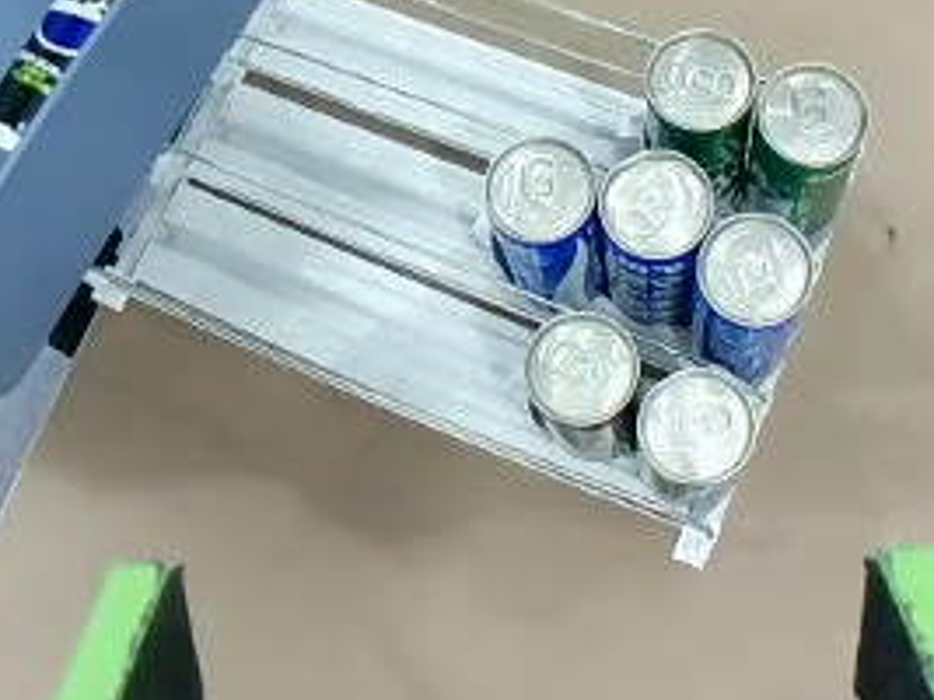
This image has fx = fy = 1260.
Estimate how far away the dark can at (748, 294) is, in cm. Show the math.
True span ≈ 4.7 cm
Endpoints: (696, 276), (798, 313)
Span in pixels = √((798 − 696)² + (313 − 276)²) = 109 px
Depth = focal length × true span ÷ span in pixels = 1260 × 4.7 ÷ 109 = 54.3 cm
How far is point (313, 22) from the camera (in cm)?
75.7
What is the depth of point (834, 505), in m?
0.64
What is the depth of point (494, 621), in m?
0.64
